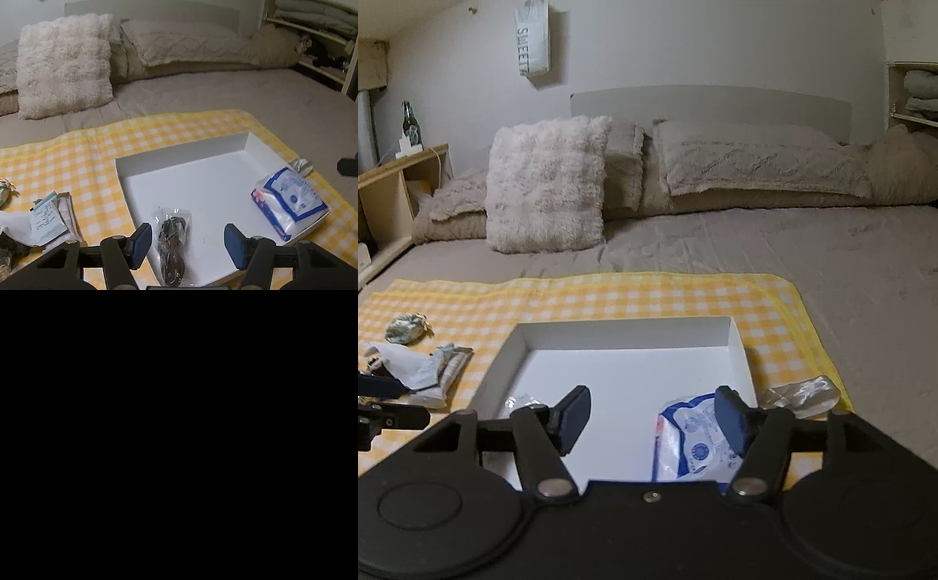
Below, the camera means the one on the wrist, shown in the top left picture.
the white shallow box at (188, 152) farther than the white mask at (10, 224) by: 21.3 centimetres
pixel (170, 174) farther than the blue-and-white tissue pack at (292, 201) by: 10.5 centimetres
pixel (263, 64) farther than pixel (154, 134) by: 62.5 centimetres
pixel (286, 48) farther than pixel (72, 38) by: 65.1 centimetres
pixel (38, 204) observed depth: 32.3 centimetres
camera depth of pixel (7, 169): 40.4 centimetres
